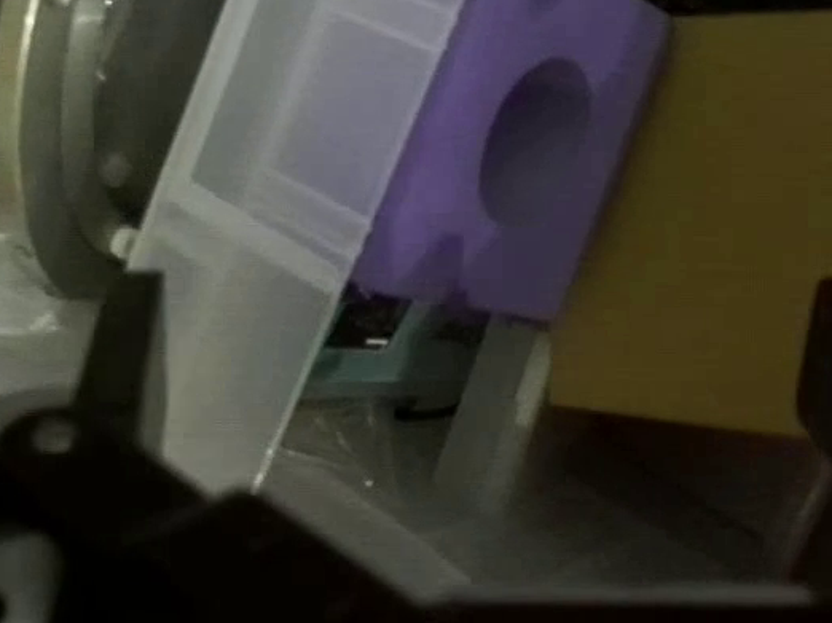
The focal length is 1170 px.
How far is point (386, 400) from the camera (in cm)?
34.0
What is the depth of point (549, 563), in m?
0.327
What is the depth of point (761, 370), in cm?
27.5
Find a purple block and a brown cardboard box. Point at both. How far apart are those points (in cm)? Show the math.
Purple block: pixel (529, 128), depth ≈ 24.7 cm
Brown cardboard box: pixel (797, 204), depth ≈ 26.7 cm
Offset across the image ≈ 6.7 cm
Depth offset = 26.7 - 24.7 = 2.0 cm
Straight-line distance = √(offset across the image² + depth offset²) = √(6.7² + 2.0²) = 7.0 cm
